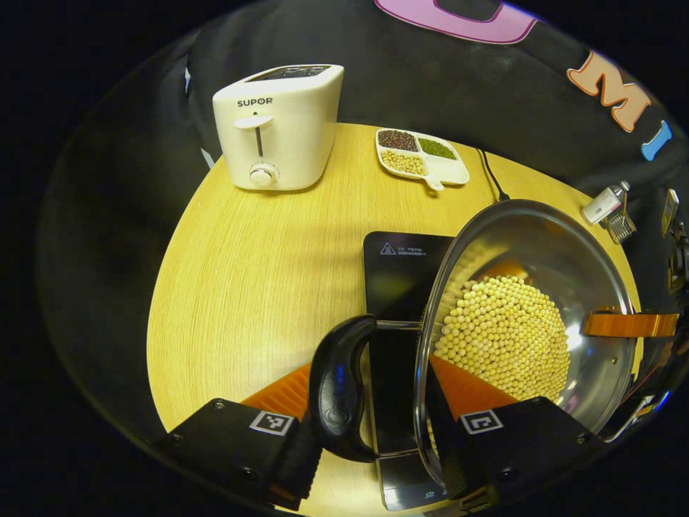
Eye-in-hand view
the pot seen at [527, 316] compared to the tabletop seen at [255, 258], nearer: The pot
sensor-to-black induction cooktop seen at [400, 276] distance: 18.4 centimeters
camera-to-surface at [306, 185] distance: 27.0 centimeters
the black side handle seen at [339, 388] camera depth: 8.9 centimeters
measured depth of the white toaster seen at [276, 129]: 19.2 centimeters
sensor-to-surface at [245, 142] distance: 20.0 centimeters
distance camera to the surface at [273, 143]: 20.6 centimeters
